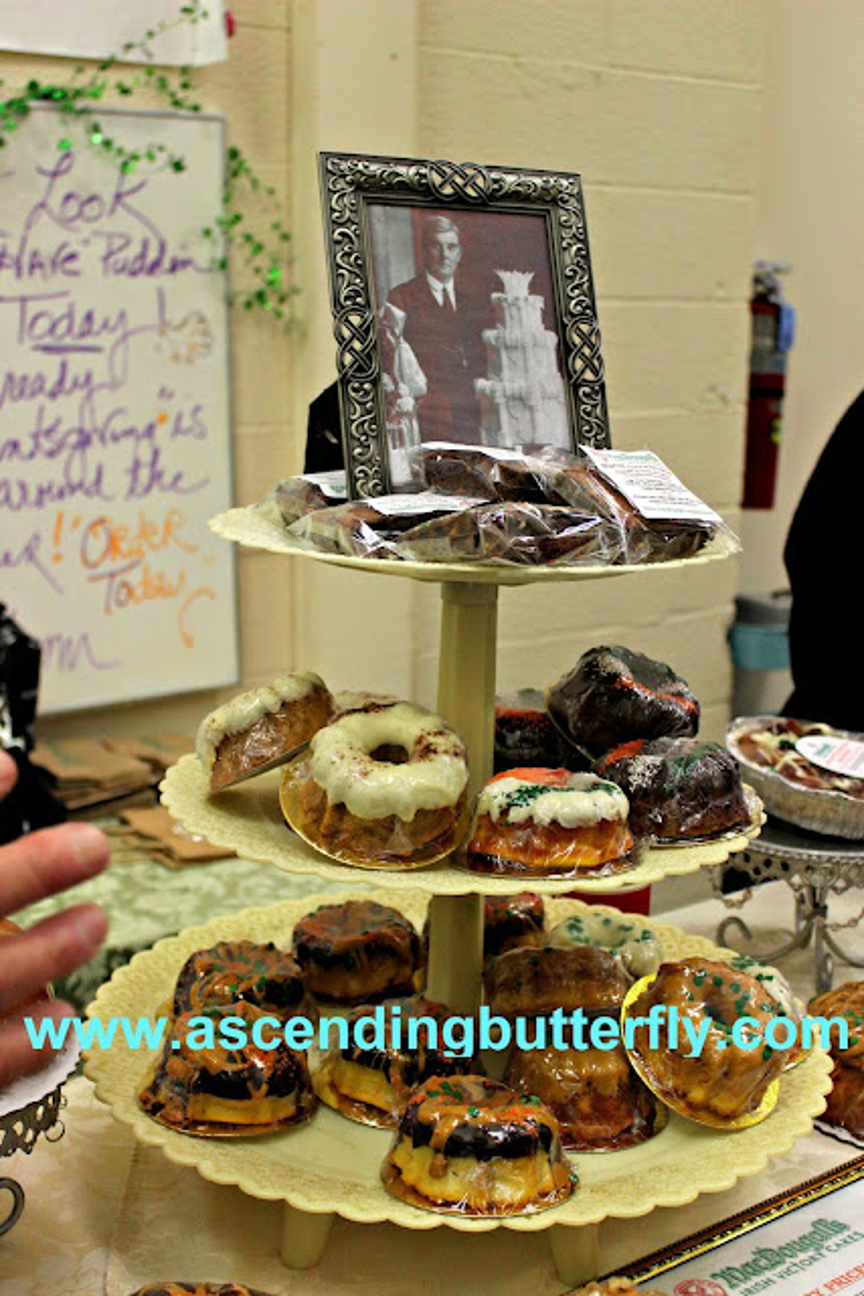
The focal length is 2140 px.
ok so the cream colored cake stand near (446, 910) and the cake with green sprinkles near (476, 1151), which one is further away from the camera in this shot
The cream colored cake stand.
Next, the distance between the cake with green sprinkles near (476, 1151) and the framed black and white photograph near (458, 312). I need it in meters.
0.50 m.
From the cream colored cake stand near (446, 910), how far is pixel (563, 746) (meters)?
0.13 m.
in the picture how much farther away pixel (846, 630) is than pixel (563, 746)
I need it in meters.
0.63 m.
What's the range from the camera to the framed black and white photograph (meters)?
1.31 m.
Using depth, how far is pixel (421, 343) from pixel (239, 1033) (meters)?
0.43 m.
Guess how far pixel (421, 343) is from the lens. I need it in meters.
1.30 m.
